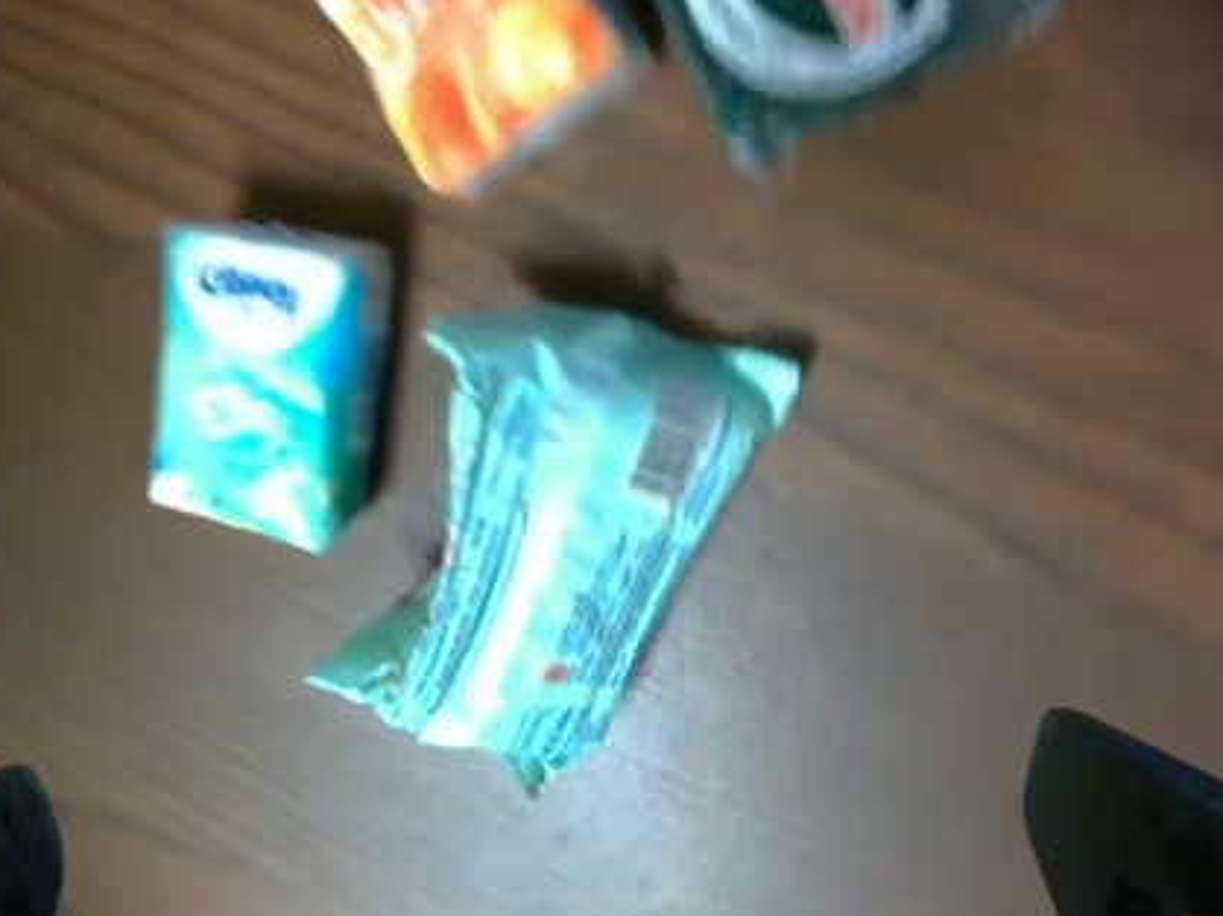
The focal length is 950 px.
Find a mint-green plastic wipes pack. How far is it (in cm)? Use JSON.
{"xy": [276, 291], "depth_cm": 22.2}
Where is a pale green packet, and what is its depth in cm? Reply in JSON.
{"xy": [615, 417], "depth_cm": 20.1}
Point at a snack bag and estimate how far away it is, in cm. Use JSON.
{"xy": [493, 39], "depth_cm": 18.9}
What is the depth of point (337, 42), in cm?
23.5
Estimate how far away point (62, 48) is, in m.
0.26
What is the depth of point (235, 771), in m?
0.30
